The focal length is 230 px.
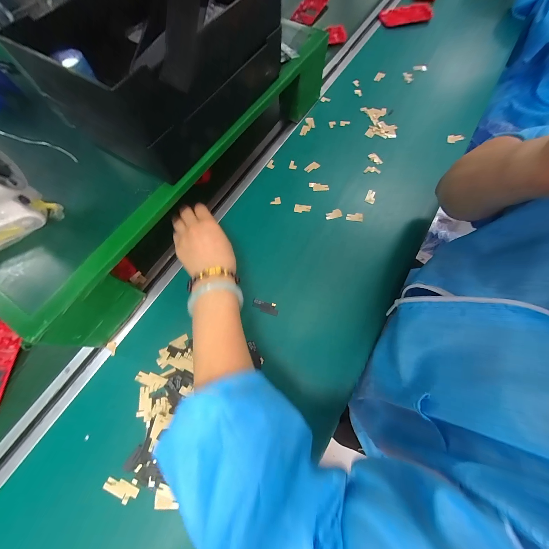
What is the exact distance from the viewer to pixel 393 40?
561mm

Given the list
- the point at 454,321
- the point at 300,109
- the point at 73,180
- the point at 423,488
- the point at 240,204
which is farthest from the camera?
the point at 300,109

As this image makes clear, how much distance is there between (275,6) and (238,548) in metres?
0.501

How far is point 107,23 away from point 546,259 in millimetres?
567

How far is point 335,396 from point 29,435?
38.1 centimetres

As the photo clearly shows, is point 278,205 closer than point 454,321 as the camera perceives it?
No

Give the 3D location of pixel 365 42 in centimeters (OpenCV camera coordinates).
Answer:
(21.0, -53.4, 53.8)

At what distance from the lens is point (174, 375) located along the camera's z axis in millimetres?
311

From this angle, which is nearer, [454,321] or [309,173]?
[454,321]

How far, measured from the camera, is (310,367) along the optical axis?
1.033ft

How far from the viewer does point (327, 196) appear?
0.412 metres

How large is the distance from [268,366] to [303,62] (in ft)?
1.524

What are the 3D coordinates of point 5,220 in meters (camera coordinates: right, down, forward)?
(-0.284, -0.057, 0.246)

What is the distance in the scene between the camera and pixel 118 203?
0.304m

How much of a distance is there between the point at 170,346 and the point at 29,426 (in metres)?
0.187

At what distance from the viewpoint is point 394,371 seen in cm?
26.1

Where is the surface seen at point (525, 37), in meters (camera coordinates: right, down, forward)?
(0.595, -0.560, 0.553)

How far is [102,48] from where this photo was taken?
32.1 centimetres

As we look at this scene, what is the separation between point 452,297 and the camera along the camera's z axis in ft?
0.713

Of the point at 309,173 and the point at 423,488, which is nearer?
the point at 423,488

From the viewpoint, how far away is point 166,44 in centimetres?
19.8

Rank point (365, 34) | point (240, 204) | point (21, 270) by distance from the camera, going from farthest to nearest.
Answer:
point (365, 34) → point (240, 204) → point (21, 270)

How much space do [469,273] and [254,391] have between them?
26.1cm
